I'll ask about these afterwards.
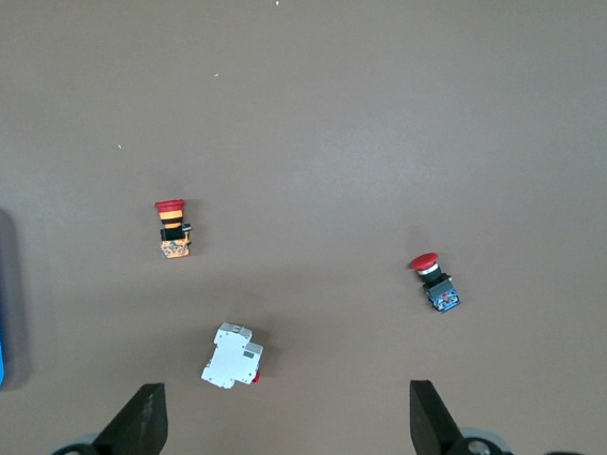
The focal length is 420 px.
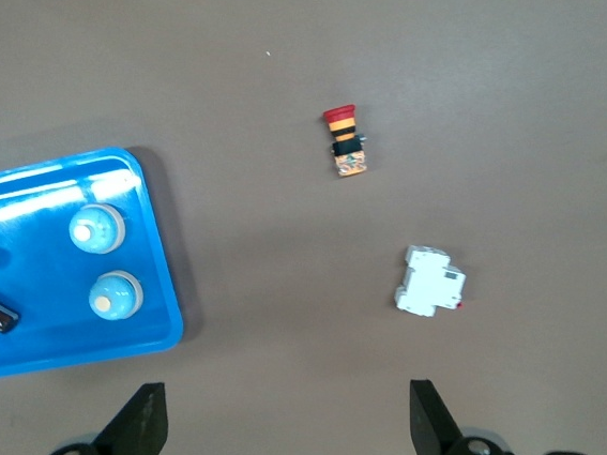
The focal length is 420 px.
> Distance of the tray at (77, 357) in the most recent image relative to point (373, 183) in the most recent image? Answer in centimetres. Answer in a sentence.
The real-world distance between point (373, 183) in the most recent image and the tray at (77, 357) in the most recent image is approximately 45.2 centimeters.
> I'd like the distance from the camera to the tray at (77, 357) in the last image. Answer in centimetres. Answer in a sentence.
In camera coordinates, the tray at (77, 357) in the last image has a depth of 55.5 centimeters.
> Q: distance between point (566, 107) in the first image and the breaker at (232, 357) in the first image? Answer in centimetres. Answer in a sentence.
distance from point (566, 107) in the first image to the breaker at (232, 357) in the first image is roughly 57.2 centimeters
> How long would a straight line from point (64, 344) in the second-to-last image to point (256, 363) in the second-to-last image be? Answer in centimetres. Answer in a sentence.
The direct distance between point (64, 344) in the second-to-last image and point (256, 363) in the second-to-last image works out to 28.3 centimeters.
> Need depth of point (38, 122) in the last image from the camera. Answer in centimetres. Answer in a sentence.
From where the picture was taken, point (38, 122) in the last image is about 53.7 centimeters away.
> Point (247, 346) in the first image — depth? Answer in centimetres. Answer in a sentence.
By my estimate, point (247, 346) in the first image is 56.0 centimeters from the camera.
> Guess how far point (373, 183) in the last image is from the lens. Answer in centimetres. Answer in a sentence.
In camera coordinates, point (373, 183) in the last image has a depth of 50.3 centimeters.
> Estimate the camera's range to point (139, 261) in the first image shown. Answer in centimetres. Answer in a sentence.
Point (139, 261) in the first image shown appears at a camera distance of 58.7 centimeters.
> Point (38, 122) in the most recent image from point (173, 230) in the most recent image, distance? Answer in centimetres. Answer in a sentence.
The Euclidean distance from point (38, 122) in the most recent image to point (173, 230) in the most recent image measures 22.0 centimeters.
